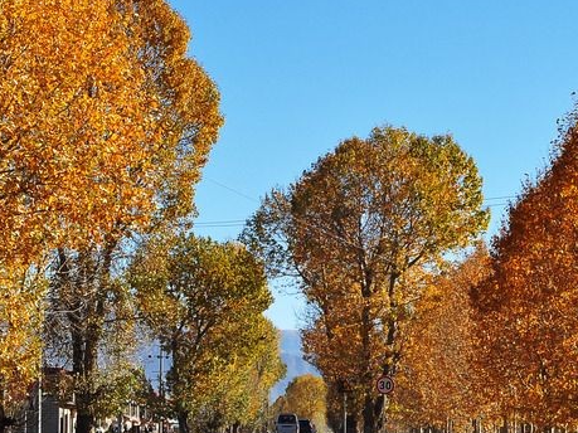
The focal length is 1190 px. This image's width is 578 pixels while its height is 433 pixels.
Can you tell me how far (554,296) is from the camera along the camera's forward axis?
109ft

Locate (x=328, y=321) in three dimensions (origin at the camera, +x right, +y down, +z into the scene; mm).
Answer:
(1915, 5132, 58798)

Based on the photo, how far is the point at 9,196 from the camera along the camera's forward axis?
21424 millimetres

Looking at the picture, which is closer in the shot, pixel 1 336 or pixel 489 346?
pixel 1 336

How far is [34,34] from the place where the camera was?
70.6 feet

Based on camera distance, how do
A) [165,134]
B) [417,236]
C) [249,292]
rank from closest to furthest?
[165,134], [417,236], [249,292]

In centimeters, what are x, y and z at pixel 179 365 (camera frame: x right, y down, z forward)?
(-690, 939, 7610)

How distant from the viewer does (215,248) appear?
7348 cm

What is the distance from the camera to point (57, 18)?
21.7 meters

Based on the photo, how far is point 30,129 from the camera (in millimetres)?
21385

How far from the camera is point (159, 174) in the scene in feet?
107

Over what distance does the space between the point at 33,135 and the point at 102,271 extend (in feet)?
48.6

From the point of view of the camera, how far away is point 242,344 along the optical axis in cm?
7533

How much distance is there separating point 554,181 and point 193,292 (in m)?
42.7

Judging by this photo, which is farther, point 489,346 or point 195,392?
point 195,392

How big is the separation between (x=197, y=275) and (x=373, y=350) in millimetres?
18308

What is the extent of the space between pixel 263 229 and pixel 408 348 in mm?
9407

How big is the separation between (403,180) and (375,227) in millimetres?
2730

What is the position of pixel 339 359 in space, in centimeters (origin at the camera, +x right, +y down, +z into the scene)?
(250, 706, 5955)

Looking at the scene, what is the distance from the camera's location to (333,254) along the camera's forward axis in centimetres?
5840

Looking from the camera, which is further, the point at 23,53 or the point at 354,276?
the point at 354,276

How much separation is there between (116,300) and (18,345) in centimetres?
1269

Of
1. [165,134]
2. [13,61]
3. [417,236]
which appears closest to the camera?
[13,61]
